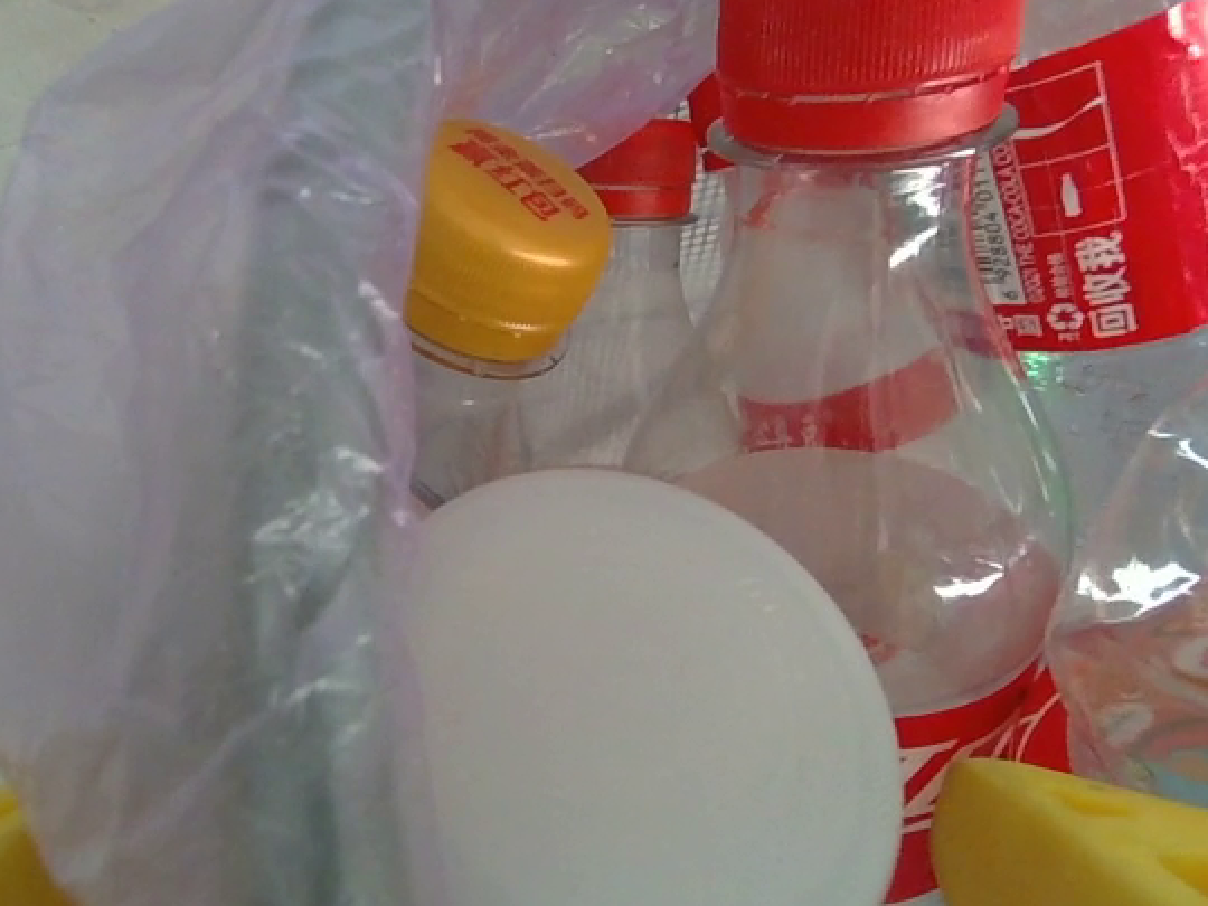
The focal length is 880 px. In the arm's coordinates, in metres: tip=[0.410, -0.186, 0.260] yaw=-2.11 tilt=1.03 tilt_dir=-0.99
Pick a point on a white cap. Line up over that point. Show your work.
White cap: at (658, 734)
Spot straight below the gripper: (531, 811)
Gap right in the picture ≈ -0.008 m (as if seen from straight overhead; perspective puts the point's pixel right of the landing spot)
Gap up in the picture ≈ 0.003 m
Picture right, in the arm's axes = (cos(yaw), sin(yaw)) = (cos(-2.11), sin(-2.11)) = (-0.513, -0.858)
Picture up, in the arm's axes = (-sin(yaw), cos(yaw)) = (0.858, -0.513)
Move = gap right × picture right + gap up × picture up = -0.008 × (-0.513, -0.858) + 0.003 × (0.858, -0.513) = (0.007, 0.005) m
Goal = tip + move = (0.410, -0.186) + (0.007, 0.005) = (0.417, -0.181) m
Length of the move = √(0.007² + 0.005²) = 0.009 m
Lined up to begin with (within 0.02 m)? 0.009 < 0.02, so yes
